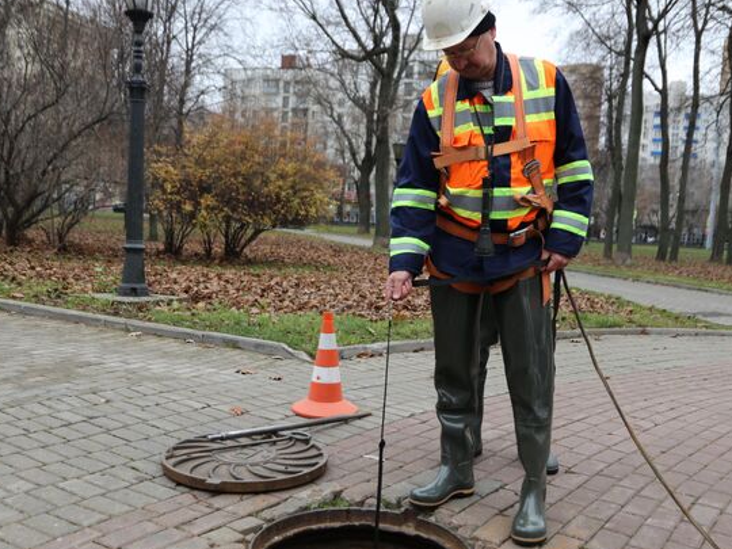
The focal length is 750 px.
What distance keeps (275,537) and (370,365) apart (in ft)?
12.4

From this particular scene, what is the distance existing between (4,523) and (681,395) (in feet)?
17.0

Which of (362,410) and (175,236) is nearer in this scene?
(362,410)

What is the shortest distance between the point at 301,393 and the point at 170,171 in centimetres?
1159

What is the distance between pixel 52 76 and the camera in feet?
53.6

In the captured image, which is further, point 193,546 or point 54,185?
point 54,185

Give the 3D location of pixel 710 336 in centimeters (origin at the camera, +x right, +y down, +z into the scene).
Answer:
(493, 89, 1065)

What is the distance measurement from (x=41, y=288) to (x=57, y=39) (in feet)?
27.9

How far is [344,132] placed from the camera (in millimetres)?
47956

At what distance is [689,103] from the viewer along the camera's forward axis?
2986 centimetres

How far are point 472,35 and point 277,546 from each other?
2296 millimetres

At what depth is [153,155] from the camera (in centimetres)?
1734

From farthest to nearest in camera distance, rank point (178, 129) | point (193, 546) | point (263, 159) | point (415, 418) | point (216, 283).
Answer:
point (178, 129)
point (263, 159)
point (216, 283)
point (415, 418)
point (193, 546)

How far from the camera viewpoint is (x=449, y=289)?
340 cm

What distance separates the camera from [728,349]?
942 centimetres

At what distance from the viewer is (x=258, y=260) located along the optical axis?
18.1 m

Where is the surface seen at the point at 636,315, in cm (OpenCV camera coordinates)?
(432, 65, 1191)

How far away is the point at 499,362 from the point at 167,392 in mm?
3306

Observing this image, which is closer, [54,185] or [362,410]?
[362,410]

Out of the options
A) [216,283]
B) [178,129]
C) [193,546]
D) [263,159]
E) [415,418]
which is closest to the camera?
[193,546]

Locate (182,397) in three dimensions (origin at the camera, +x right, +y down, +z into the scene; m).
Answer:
(-1.32, 0.89, 5.39)

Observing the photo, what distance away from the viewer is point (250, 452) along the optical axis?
4203mm

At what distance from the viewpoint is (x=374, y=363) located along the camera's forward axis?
23.1 feet
